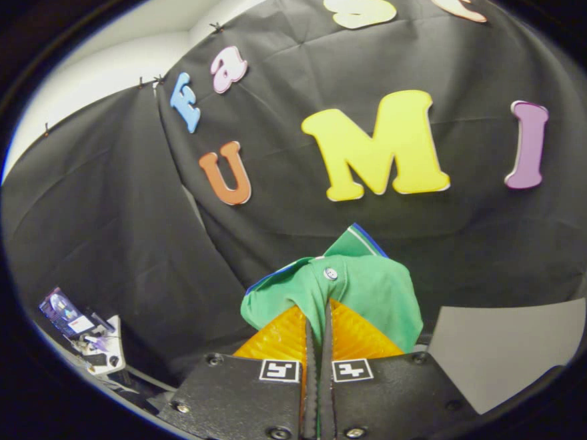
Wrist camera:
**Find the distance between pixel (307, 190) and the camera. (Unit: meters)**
~0.701m

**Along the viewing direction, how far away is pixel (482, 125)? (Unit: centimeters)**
~30.0cm

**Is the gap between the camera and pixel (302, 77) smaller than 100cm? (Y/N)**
Y

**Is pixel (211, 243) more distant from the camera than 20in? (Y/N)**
Y

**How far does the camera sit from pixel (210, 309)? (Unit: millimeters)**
~1249mm

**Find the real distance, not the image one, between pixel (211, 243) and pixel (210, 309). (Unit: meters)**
~0.523m

